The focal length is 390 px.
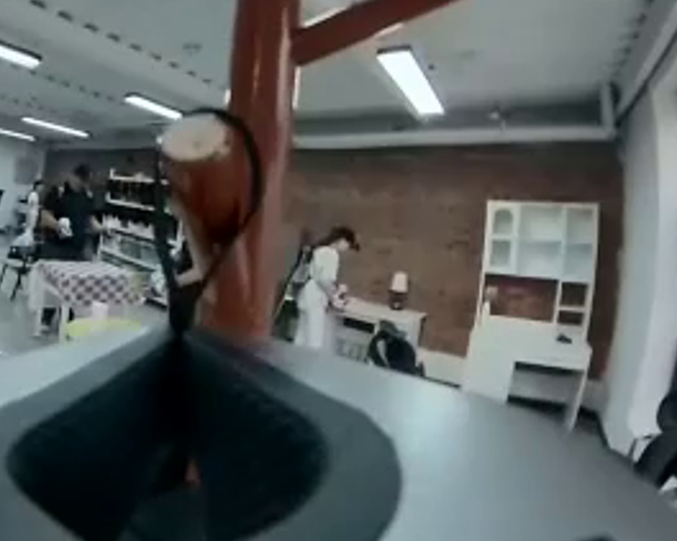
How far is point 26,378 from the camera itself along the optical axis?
0.074 meters

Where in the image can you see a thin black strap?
[175,291]

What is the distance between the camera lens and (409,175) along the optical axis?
454.5 cm

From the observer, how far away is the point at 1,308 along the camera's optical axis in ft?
11.723

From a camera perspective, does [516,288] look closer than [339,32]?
No

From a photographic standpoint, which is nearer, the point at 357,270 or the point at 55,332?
the point at 55,332

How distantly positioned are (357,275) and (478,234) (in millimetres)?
1423

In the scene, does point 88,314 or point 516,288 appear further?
point 516,288

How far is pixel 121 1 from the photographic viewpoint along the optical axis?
190.8 centimetres

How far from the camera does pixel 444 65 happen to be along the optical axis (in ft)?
10.056

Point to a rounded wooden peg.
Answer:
(201, 165)

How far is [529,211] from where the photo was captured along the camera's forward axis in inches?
154.03

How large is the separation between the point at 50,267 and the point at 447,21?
13.121ft

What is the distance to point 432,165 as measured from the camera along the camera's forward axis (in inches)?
174.30

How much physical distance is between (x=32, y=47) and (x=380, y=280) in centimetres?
457.3

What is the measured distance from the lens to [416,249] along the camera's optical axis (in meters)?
4.622

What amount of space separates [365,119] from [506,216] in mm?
1851

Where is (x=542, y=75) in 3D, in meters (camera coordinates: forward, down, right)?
(3.177, -1.509, 1.887)

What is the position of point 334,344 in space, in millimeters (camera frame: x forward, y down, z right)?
(4682, 833, -30)
